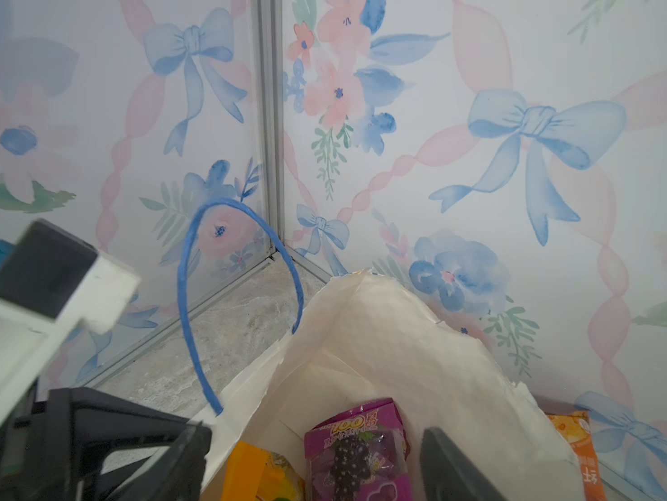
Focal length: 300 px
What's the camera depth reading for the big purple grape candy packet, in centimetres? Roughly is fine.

Roughly 33 cm from the viewpoint.

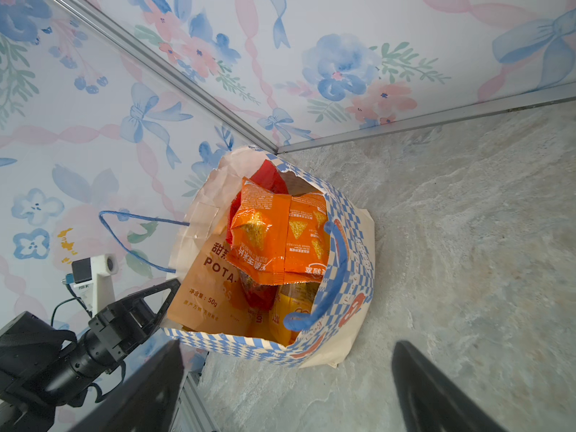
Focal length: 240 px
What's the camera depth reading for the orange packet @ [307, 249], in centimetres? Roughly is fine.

Roughly 27 cm from the viewpoint.

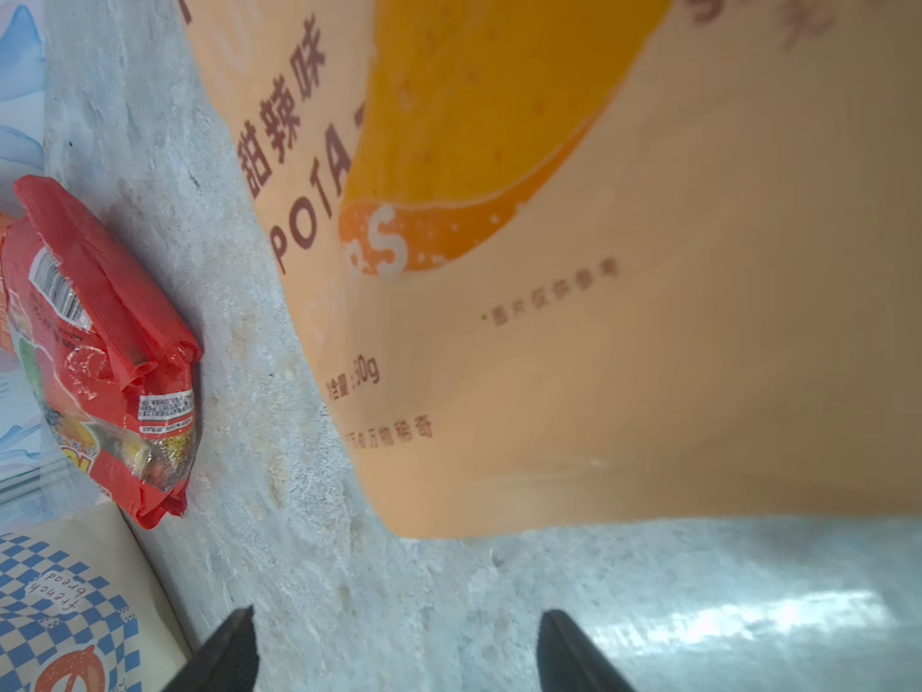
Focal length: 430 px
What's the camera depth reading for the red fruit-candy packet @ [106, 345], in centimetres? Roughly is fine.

Roughly 21 cm from the viewpoint.

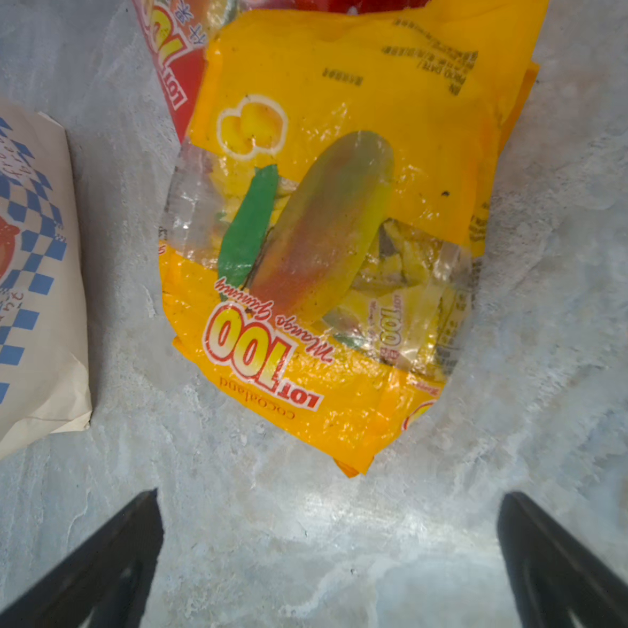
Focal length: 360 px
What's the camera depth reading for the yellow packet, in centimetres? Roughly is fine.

Roughly 14 cm from the viewpoint.

